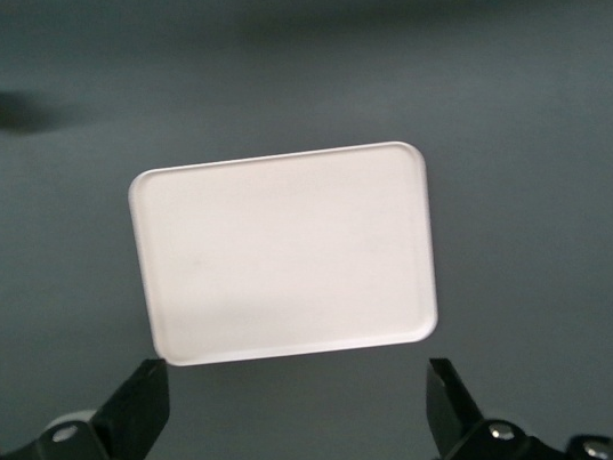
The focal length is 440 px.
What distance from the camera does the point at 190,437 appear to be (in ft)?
2.074

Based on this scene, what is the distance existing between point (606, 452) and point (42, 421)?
731mm

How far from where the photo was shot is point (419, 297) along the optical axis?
0.595 metres

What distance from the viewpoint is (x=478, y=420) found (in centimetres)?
10.5

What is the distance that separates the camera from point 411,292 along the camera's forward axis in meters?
0.595

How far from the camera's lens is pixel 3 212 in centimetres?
59.4

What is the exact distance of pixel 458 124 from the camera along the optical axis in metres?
0.562

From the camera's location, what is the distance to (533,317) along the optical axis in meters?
0.596

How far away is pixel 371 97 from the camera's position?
560 mm

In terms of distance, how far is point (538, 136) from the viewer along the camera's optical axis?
56.2 cm

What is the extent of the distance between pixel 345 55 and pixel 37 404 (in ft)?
2.094

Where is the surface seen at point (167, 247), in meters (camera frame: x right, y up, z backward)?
(-0.186, -0.023, -0.594)

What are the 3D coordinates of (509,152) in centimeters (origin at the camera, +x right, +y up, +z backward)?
(26.7, 10.2, -56.6)

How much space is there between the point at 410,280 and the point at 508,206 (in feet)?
0.537

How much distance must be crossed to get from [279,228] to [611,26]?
0.504 m

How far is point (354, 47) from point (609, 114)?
0.346m

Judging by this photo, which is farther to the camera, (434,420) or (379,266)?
(379,266)

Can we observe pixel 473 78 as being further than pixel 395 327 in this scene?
No

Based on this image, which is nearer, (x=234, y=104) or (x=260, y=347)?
(x=234, y=104)

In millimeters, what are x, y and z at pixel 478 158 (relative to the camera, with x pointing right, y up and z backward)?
(227, 95, -568)

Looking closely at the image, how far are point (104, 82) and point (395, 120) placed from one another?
379mm
